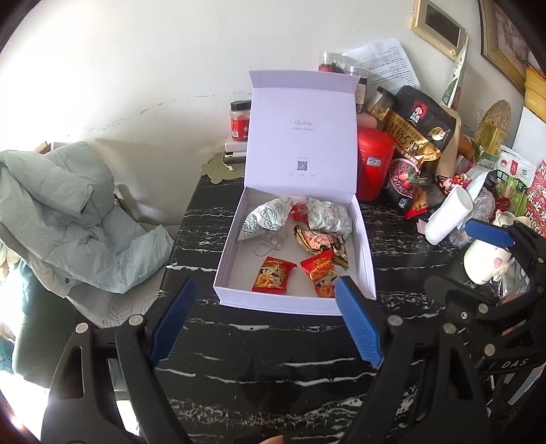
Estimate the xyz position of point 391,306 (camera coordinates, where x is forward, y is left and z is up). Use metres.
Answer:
(0.278, -0.204, -0.144)

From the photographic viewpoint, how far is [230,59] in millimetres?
424

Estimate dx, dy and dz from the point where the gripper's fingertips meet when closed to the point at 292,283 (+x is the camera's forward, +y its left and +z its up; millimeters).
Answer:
(189, -40, -68)

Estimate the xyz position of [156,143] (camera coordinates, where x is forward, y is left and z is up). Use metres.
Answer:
(0.597, 0.366, 0.250)

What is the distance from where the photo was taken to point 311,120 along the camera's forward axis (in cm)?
38.6

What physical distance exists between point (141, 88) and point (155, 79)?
0.055m

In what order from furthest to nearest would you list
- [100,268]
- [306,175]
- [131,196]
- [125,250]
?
[131,196] > [125,250] > [100,268] > [306,175]

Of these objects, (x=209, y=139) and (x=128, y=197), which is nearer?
(x=209, y=139)

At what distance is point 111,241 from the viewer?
62.7 cm

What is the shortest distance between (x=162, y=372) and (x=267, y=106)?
20.23 inches

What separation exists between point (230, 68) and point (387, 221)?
0.540 m

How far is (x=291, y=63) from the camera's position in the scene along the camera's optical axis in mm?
424

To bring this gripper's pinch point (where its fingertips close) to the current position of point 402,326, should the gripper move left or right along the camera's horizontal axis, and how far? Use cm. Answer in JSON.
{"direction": "right", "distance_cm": 5.6}

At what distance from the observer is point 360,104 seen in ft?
1.354

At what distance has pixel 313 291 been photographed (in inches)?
12.16

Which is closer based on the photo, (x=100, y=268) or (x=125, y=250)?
(x=100, y=268)

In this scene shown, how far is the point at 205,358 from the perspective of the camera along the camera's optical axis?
23.9cm

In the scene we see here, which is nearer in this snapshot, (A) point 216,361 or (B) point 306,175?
(A) point 216,361

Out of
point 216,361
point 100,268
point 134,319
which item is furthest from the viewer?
point 100,268

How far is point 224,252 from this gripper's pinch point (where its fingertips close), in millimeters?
185

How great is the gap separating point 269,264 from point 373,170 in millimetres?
287

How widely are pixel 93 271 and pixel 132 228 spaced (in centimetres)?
27.8

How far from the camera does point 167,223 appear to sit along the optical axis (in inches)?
34.35

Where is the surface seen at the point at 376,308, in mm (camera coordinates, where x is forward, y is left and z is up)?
(79, -50, -40)

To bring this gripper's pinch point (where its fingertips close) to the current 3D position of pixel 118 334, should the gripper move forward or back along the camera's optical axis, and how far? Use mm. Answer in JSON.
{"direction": "back", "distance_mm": 74}

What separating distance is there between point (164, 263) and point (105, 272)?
0.218 meters

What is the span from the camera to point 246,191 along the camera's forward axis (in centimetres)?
41.3
